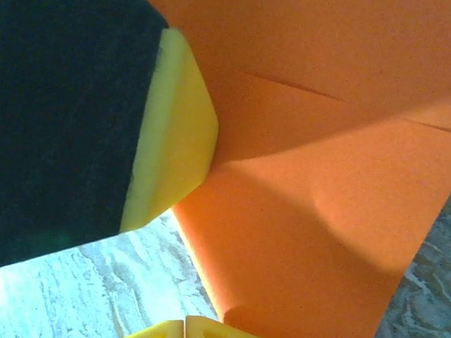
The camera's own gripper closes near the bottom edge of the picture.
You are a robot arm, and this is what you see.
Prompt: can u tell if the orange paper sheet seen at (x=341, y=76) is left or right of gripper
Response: right

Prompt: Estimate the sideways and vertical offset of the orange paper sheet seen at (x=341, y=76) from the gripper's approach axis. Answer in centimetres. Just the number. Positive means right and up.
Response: [3.4, 6.2]

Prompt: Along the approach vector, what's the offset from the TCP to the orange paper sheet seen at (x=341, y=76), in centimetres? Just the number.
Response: 1.3

